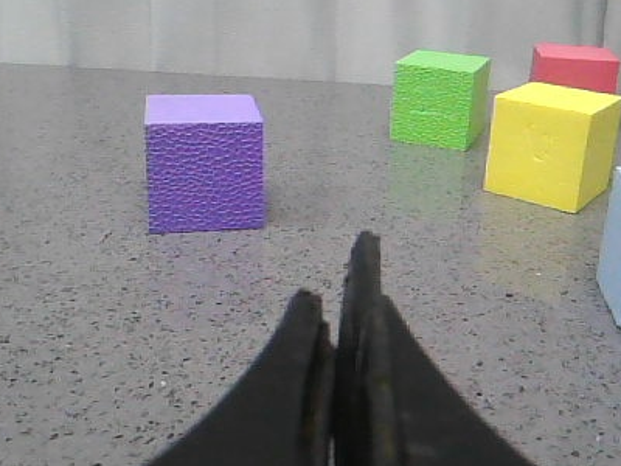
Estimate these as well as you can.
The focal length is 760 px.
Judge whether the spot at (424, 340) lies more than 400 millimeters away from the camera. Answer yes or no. No.
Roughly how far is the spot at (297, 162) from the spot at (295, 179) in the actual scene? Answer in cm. About 3.5 centimeters, straight-line.
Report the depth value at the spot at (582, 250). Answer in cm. Roughly 40.2 centimeters from the viewpoint.
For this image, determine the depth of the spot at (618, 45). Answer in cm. Somewhere near 71.2 centimeters.
